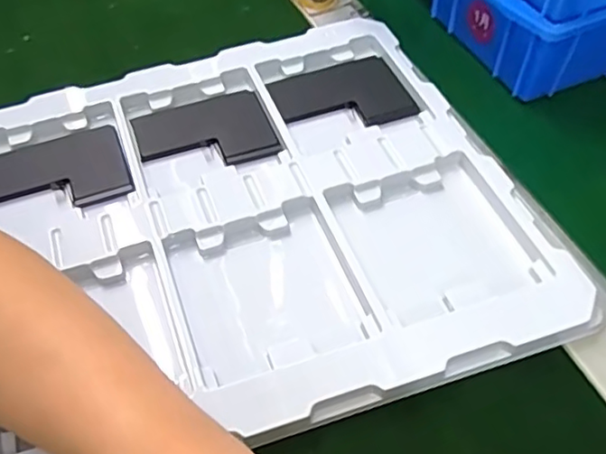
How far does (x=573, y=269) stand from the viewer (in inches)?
13.22

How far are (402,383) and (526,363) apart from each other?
0.071 m

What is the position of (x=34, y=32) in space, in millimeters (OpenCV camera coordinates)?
(-218, -158, 474)

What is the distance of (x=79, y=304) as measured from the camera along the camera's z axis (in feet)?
0.814

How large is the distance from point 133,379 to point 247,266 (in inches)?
5.22

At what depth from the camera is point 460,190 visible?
380mm

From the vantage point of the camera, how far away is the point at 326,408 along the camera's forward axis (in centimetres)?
28.7

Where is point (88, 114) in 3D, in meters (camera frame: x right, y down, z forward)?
(-0.148, -0.078, 0.406)

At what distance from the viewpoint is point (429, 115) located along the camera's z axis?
407 mm

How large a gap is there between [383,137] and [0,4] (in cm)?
34.3

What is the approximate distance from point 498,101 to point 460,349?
29.7 centimetres

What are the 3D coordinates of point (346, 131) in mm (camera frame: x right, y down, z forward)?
(28, -63, 402)

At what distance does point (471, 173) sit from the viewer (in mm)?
385

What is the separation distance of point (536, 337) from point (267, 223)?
15.4cm

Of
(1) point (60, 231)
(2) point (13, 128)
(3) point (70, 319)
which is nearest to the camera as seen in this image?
(3) point (70, 319)

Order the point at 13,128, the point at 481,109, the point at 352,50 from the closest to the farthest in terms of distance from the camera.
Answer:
the point at 13,128 < the point at 352,50 < the point at 481,109

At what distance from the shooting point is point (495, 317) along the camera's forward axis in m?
0.316

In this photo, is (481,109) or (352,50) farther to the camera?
(481,109)

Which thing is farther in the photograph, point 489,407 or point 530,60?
point 530,60

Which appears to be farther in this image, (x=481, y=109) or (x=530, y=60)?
(x=481, y=109)

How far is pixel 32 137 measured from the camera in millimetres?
395

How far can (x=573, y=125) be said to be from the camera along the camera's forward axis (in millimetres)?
533

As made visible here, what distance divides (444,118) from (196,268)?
0.621 feet
